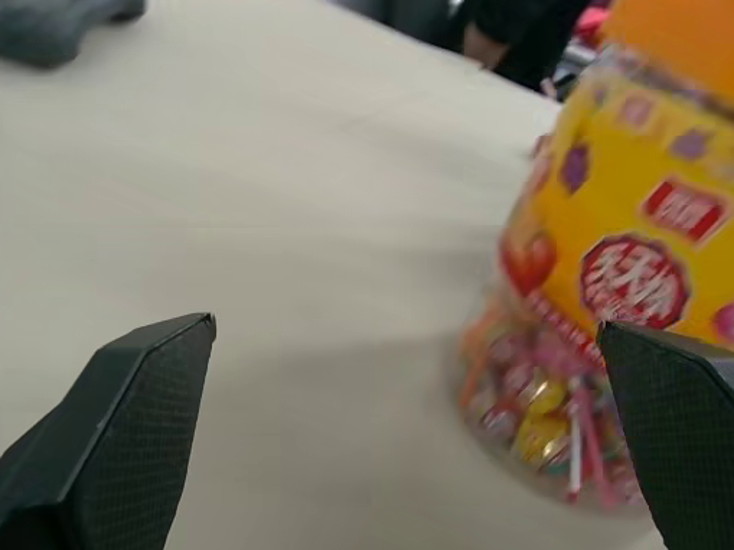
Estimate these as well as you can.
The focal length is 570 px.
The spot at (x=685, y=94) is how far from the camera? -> Maybe 0.154 meters.
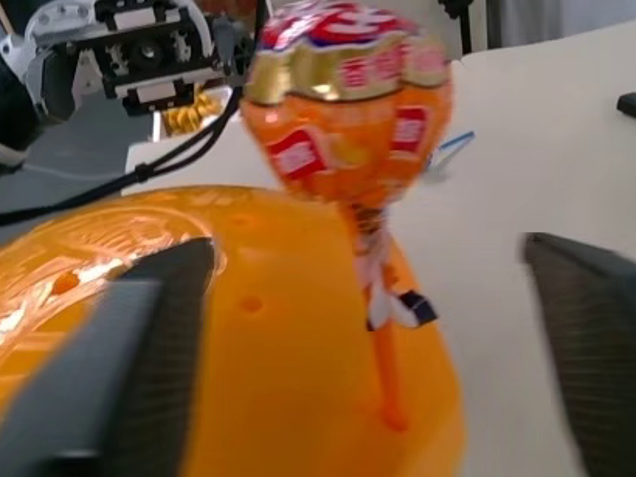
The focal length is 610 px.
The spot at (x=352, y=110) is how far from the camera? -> Maybe 0.090 meters.
